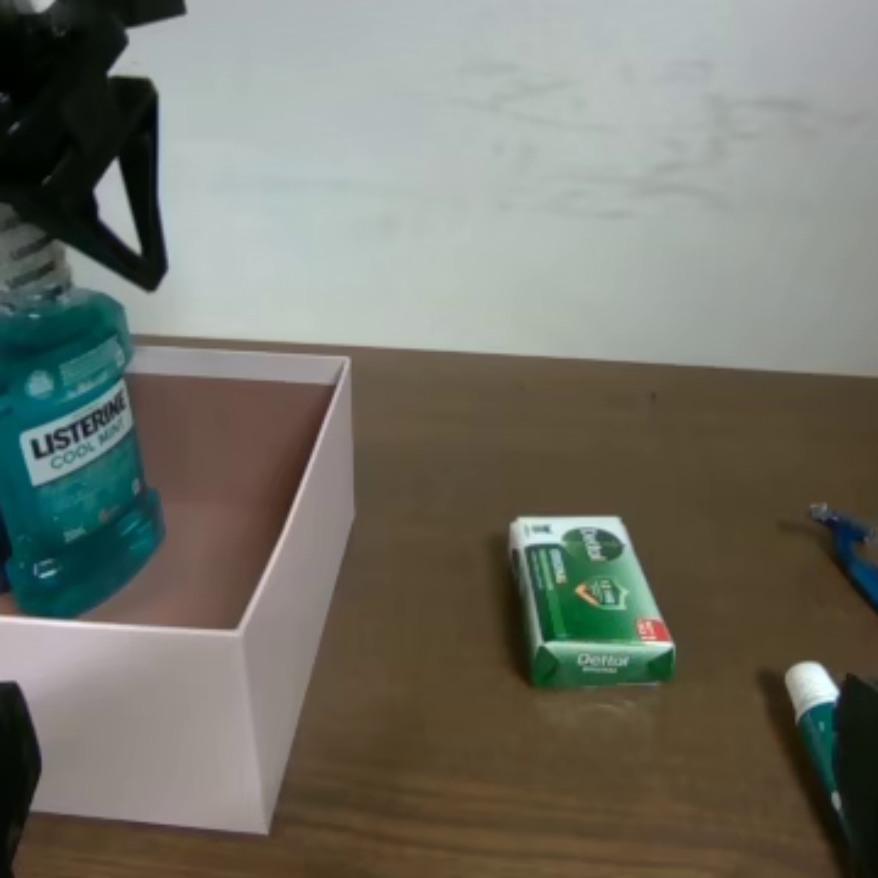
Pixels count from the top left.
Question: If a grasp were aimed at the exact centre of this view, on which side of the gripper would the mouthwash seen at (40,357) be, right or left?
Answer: left

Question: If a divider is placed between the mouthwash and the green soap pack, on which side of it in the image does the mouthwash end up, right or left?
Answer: left

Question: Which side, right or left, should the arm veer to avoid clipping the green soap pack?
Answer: left

